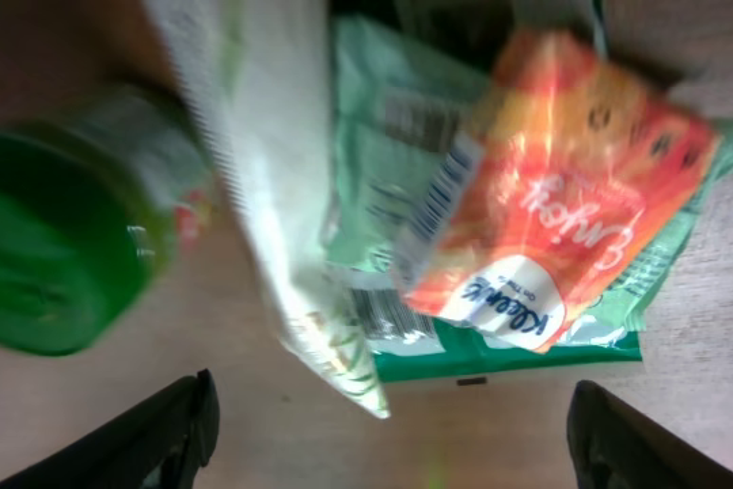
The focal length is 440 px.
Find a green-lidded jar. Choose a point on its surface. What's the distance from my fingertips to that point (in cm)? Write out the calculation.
Where the fingertips would meet: at (380, 405), depth: about 9.5 cm
Green-lidded jar: at (82, 185), depth: about 12.5 cm
Forward = object depth - fingertip depth = 12.5 - 9.5 = 3.0 cm
Right of the fingertips: about -8.5 cm
Down from the fingertips: about -5.1 cm
Distance = sqrt(forward^2 + right^2 + down^2) = sqrt(3.0^2 + (-8.5)^2 + (-5.1)^2) = 10.4 cm
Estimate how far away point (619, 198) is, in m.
0.100
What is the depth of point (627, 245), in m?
0.107
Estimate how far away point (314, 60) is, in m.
0.121
